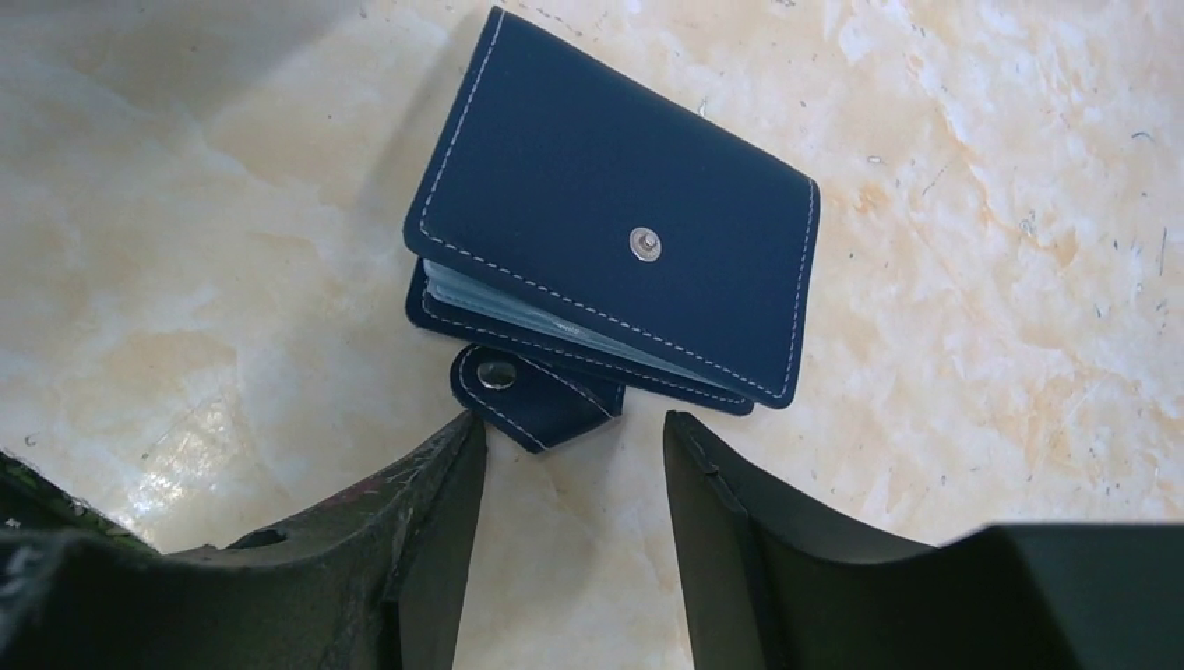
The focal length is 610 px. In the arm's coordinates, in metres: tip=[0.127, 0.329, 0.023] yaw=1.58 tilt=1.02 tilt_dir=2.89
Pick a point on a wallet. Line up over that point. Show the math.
Wallet: pixel (610, 229)
Spot straight below the gripper: (563, 420)
Gap right in the picture ≈ 0.000 m
Gap up in the picture ≈ 0.044 m
Picture right, in the arm's axes = (cos(yaw), sin(yaw)) = (cos(1.58), sin(1.58)) = (-0.009, 1.000)
Picture up, in the arm's axes = (-sin(yaw), cos(yaw)) = (-1.000, -0.009)
Move = gap right × picture right + gap up × picture up = 0.000 × (-0.009, 1.000) + 0.044 × (-1.000, -0.009) = (-0.044, 0.000) m
New position = tip + move = (0.127, 0.329) + (-0.044, 0.000) = (0.083, 0.329) m
Length of the move = √((-0.044)² + 0.000²) = 0.044 m
Lined up already (within 0.02 m)? 0.044 ≥ 0.02, so no
